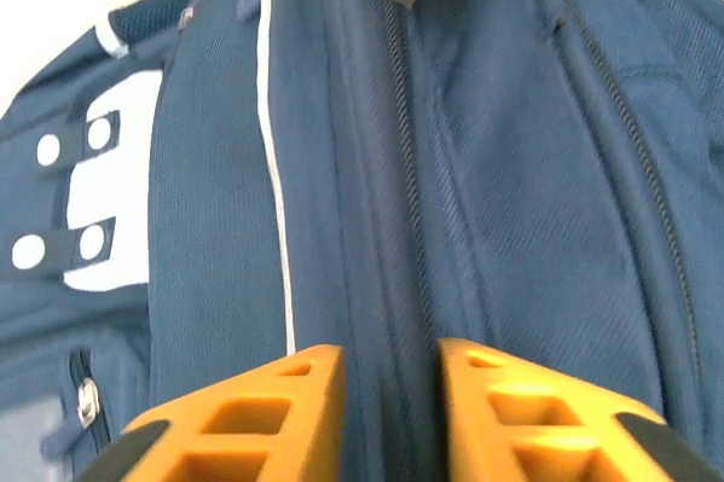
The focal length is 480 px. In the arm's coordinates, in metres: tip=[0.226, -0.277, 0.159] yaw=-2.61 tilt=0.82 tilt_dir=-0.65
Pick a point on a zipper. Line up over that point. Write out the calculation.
Zipper: at (87, 418)
Where the gripper would land: (392, 367)
Offset right in the picture ≈ -0.166 m
Offset up in the picture ≈ -0.030 m
Picture right, in the arm's axes = (cos(yaw), sin(yaw)) = (cos(-2.61), sin(-2.61)) = (-0.862, -0.507)
Picture up, in the arm's axes = (-sin(yaw), cos(yaw)) = (0.507, -0.862)
Move = offset right * picture right + offset up * picture up = -0.166 * (-0.862, -0.507) + (-0.030) * (0.507, -0.862) = (0.128, 0.110) m
Goal = tip + move = (0.226, -0.277) + (0.128, 0.110) = (0.354, -0.167) m
Length of the move = sqrt(0.128^2 + 0.110^2) = 0.169 m
Already lined up (within 0.02 m)? 0.169 >= 0.02, so no
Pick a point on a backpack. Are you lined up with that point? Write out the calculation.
Backpack: at (520, 164)
Where the gripper would land: (392, 367)
Offset right in the picture ≈ 0.025 m
Offset up in the picture ≈ 0.045 m
Picture right, in the arm's axes = (cos(yaw), sin(yaw)) = (cos(-2.61), sin(-2.61)) = (-0.862, -0.507)
Picture up, in the arm's axes = (-sin(yaw), cos(yaw)) = (0.507, -0.862)
Move = offset right * picture right + offset up * picture up = 0.025 * (-0.862, -0.507) + 0.045 * (0.507, -0.862) = (0.001, -0.051) m
Goal = tip + move = (0.226, -0.277) + (0.001, -0.051) = (0.227, -0.328) m
Length of the move = sqrt(0.001^2 + (-0.051)^2) = 0.051 m
Lined up (within 0.02 m)? 0.051 >= 0.02, so no
